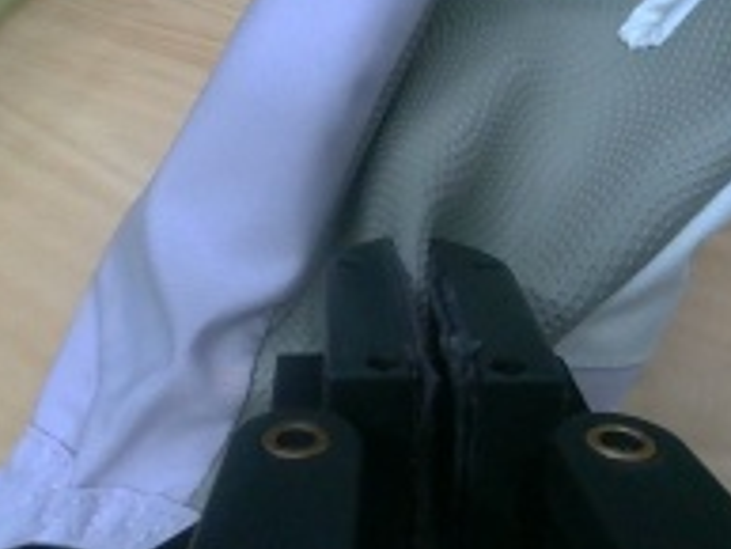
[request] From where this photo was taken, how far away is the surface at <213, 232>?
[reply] 15.4 cm
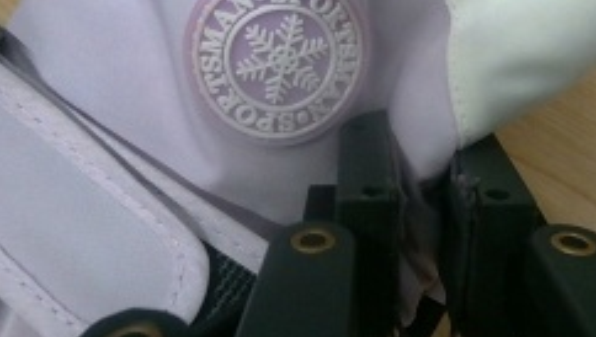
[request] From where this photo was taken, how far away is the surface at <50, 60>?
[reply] 10.4 cm
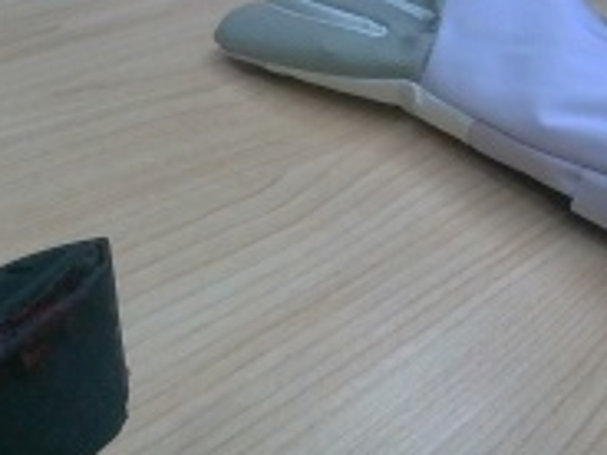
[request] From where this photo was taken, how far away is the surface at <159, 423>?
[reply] 15.4 cm
